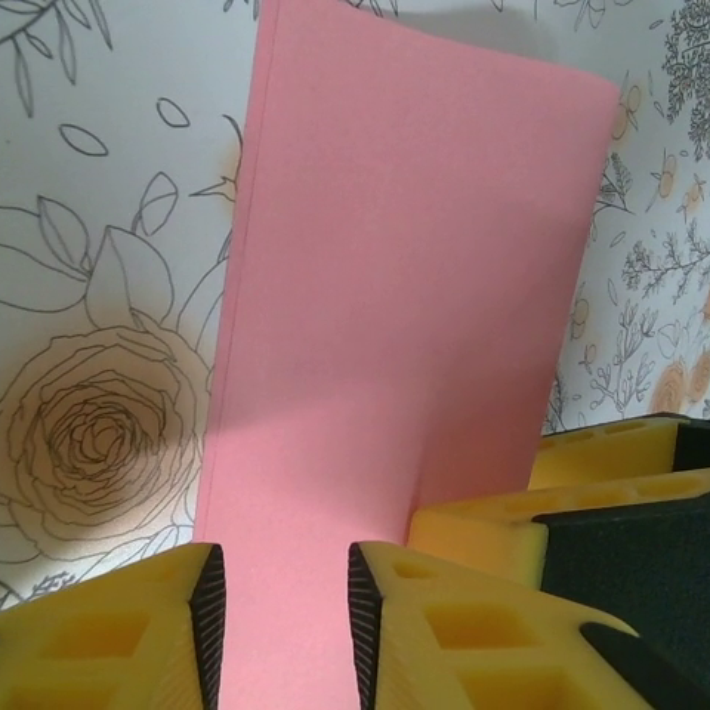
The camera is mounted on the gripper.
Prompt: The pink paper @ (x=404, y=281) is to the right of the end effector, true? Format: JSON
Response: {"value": true}

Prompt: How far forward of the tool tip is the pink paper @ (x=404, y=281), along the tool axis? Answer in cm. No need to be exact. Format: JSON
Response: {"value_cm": 5}

